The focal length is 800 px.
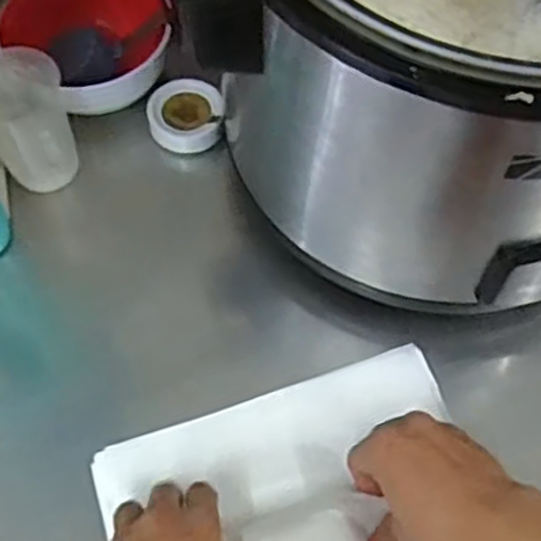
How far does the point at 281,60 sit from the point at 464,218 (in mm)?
186

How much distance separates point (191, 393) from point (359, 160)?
1.556ft

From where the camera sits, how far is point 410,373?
0.623m

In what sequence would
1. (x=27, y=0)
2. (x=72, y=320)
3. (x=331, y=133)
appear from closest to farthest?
(x=331, y=133), (x=27, y=0), (x=72, y=320)

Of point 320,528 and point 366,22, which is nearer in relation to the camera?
point 366,22

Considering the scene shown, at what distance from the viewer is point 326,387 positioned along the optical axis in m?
0.635

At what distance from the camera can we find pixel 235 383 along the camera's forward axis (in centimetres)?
96.6

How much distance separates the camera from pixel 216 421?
0.622m

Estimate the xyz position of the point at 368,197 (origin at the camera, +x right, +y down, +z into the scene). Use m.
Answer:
(0.075, -0.056, 0.599)

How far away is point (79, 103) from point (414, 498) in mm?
408

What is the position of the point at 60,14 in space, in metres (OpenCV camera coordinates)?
(-0.191, -0.233, 0.719)

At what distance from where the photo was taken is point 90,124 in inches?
27.89

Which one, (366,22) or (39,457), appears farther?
(39,457)

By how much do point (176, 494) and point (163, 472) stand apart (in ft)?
0.152

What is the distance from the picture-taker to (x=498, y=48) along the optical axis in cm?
45.1

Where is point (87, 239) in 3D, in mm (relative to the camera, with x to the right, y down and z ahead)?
(-178, -32, 797)

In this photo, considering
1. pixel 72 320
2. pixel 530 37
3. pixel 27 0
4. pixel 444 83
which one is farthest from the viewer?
pixel 72 320

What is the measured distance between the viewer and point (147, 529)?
0.508 meters

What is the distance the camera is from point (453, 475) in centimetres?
48.1

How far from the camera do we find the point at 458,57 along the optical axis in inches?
15.51

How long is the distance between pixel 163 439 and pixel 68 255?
254 millimetres

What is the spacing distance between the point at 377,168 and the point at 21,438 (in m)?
0.482

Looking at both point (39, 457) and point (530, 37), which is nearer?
point (530, 37)
